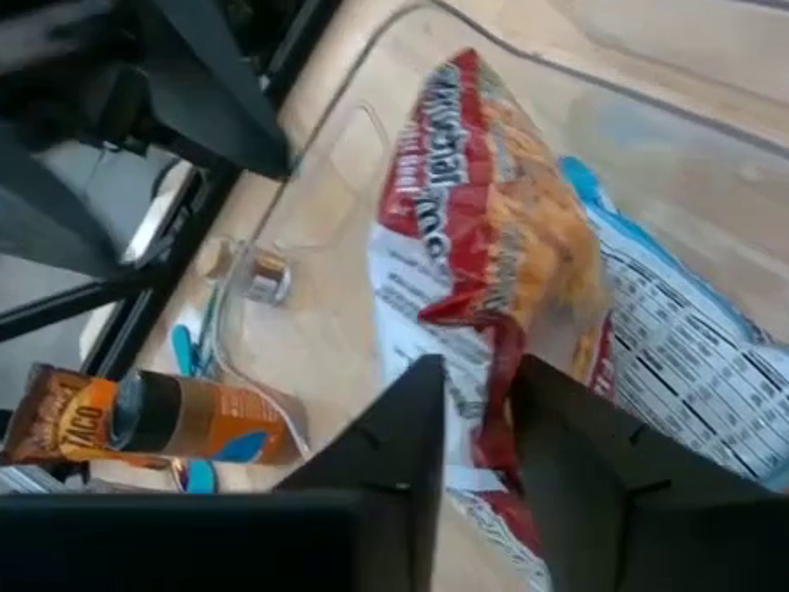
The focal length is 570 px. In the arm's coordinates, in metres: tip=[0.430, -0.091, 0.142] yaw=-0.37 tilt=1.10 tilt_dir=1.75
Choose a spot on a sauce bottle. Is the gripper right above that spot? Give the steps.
Sauce bottle: pixel (138, 420)
Where the gripper would land: (480, 377)
Gap right in the picture ≈ -0.247 m
Gap up in the picture ≈ 0.043 m, after correcting for the viewing angle (in raw pixels, the point is below the landing spot)
Picture right, in the arm's axes = (cos(yaw), sin(yaw)) = (cos(-0.37), sin(-0.37)) = (0.932, -0.362)
Picture up, in the arm's axes = (-sin(yaw), cos(yaw)) = (0.362, 0.932)
Move = gap right × picture right + gap up × picture up = -0.247 × (0.932, -0.362) + 0.043 × (0.362, 0.932) = (-0.215, 0.129) m
New position = tip + move = (0.430, -0.091) + (-0.215, 0.129) = (0.215, 0.038) m
Length of the move = √((-0.215)² + 0.129²) = 0.251 m
Lined up (within 0.02 m)? 0.251 ≥ 0.02, so no
